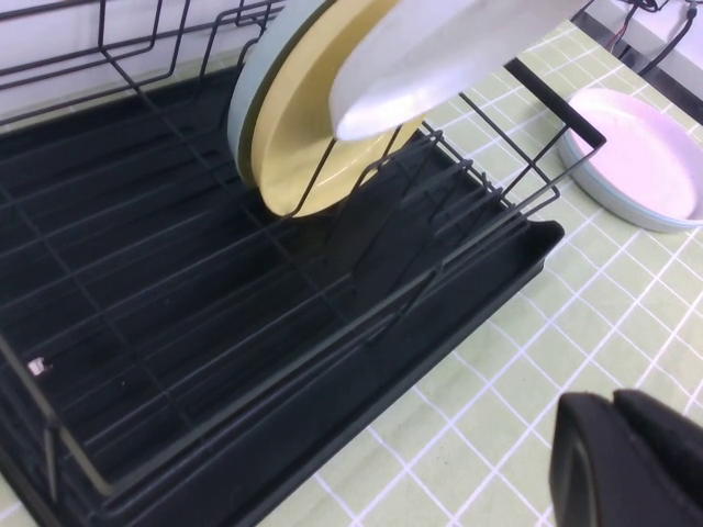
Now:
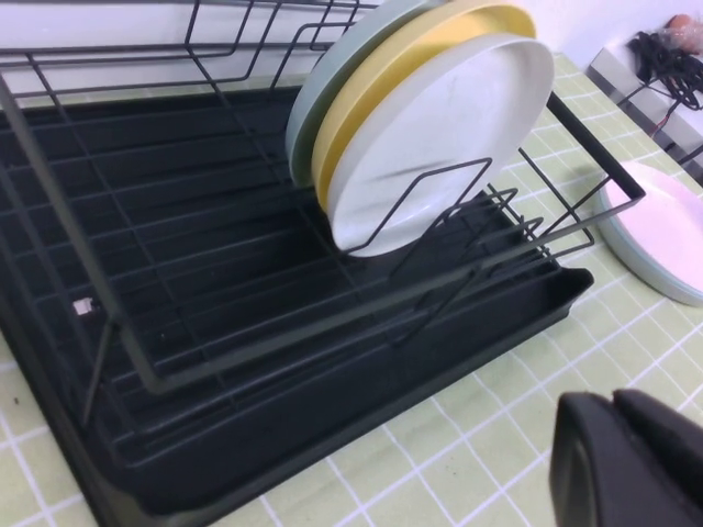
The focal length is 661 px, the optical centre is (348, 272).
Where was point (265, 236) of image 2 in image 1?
[218, 249]
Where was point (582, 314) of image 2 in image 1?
[557, 264]
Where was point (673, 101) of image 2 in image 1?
[631, 6]
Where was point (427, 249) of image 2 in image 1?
[391, 228]
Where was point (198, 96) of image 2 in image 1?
[123, 100]
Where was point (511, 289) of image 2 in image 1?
[481, 254]
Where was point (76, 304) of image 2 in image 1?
[30, 365]
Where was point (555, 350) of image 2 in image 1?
[533, 310]
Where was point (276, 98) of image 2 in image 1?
[206, 87]
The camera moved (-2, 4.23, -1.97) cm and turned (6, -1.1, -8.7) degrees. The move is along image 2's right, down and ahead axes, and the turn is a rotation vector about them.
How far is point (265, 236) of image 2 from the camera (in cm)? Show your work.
Same point in image 1: (218, 249)
Lens distortion: small
With the camera's turn undone = (218, 249) rotated by (-6, 1.1, 8.7) degrees = (231, 300)
Parallax in y = 300 − 236 = 64 px
Pixels from centre = 300 − 272 = 28 px
Depth = (focal length × move down − pixels from centre × move ahead) ÷ parallax = (661 × 4.23 − 28 × (-1.97)) ÷ 64 = (2796.03 − (-55.16)) ÷ 64 = 2851.19 ÷ 64 = 44.5 cm
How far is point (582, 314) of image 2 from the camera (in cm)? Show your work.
Same point in image 1: (557, 264)
Lens distortion: small
With the camera's turn undone = (557, 264) rotated by (-6, 1.1, 8.7) degrees = (566, 366)
Parallax in y = 366 − 314 = 52 px
Pixels from centre = 366 − 272 = 94 px
Depth = (focal length × move down − pixels from centre × move ahead) ÷ parallax = (661 × 4.23 − 94 × (-1.97)) ÷ 52 = (2796.03 − (-185.18)) ÷ 52 = 2981.21 ÷ 52 = 57.3 cm
